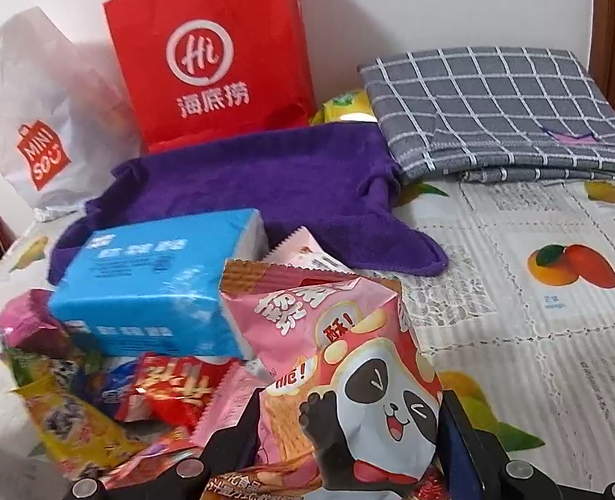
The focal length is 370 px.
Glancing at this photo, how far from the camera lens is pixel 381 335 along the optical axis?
0.278 feet

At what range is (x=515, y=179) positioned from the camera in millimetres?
330

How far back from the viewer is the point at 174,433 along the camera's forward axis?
6.86 inches

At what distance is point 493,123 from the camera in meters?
0.369

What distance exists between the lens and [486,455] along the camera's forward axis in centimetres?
7.0

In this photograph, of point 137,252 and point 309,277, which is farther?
point 137,252

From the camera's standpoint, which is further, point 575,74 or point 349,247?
point 575,74

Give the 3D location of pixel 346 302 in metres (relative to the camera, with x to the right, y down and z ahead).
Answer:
(0.010, 0.014, 0.096)

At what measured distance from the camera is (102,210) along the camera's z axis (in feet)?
1.263

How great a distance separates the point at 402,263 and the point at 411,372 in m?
0.173

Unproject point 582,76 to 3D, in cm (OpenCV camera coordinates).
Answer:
(38.2, -27.5, 38.2)

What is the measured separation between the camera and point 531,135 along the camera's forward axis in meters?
0.348

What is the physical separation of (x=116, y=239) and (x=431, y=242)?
0.770ft

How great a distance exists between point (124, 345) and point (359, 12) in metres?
0.490

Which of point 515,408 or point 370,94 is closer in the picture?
point 515,408

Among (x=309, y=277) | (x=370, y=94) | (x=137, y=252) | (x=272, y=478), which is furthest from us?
(x=370, y=94)

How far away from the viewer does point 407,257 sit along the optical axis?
250mm

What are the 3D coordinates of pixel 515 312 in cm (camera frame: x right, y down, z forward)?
(13.3, 3.8, 20.7)

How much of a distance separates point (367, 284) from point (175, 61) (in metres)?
0.419

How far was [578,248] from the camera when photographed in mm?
242

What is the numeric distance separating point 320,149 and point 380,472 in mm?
392

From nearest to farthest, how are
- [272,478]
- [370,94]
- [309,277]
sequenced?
[272,478] → [309,277] → [370,94]
